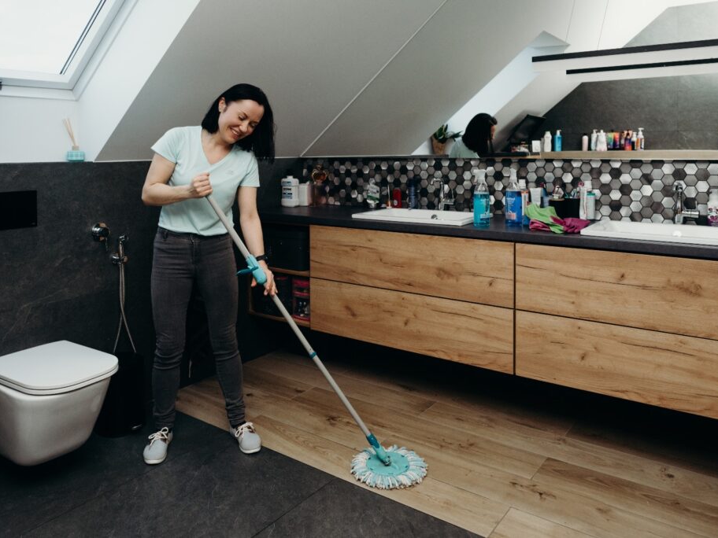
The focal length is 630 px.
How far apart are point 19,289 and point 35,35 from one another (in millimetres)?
1005

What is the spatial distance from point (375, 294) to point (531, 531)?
50.8 inches

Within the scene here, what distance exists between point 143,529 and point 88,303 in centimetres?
112

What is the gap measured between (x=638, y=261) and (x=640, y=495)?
2.58 ft

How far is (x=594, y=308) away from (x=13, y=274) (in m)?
2.21

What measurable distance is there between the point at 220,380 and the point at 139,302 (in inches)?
25.8

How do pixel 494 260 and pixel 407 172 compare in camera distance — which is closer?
pixel 494 260

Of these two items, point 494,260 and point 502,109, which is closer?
point 494,260

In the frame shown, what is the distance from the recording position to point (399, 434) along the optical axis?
257 centimetres

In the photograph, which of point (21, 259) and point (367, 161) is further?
point (367, 161)

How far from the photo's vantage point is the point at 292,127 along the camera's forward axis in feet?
10.8

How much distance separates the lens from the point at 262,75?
2.78 meters

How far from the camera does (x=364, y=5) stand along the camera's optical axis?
255cm

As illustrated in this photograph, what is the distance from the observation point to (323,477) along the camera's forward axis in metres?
2.24

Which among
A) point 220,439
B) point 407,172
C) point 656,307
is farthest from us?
point 407,172

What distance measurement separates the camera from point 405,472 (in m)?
2.21

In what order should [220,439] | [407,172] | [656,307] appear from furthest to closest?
[407,172] → [220,439] → [656,307]

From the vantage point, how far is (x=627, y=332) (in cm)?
224

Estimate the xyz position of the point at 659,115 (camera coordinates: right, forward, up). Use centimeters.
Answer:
(206, 434, 106)

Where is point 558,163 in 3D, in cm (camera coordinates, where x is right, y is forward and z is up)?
(91, 286, 48)

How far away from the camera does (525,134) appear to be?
3.57 meters

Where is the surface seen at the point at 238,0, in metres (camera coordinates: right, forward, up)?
(-0.44, 2.28, 0.98)

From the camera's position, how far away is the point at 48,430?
6.84ft
